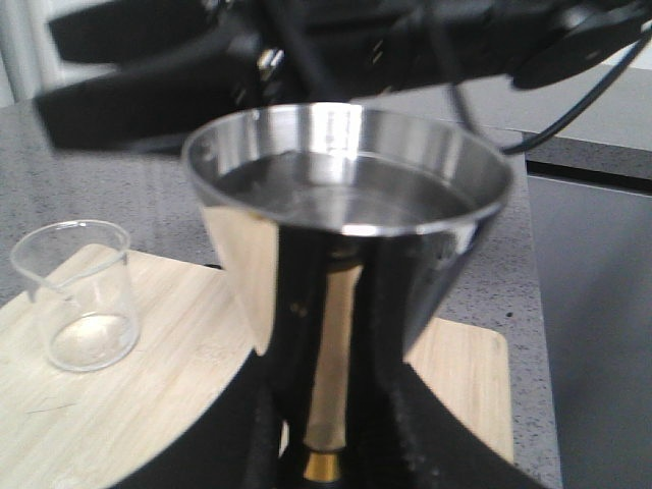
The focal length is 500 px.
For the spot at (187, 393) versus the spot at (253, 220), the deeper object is the spot at (187, 393).
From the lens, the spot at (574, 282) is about 29 inches away.
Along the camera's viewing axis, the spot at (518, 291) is 14 inches out.
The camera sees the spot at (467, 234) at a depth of 3 inches.
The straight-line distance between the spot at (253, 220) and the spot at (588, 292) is 30 inches.
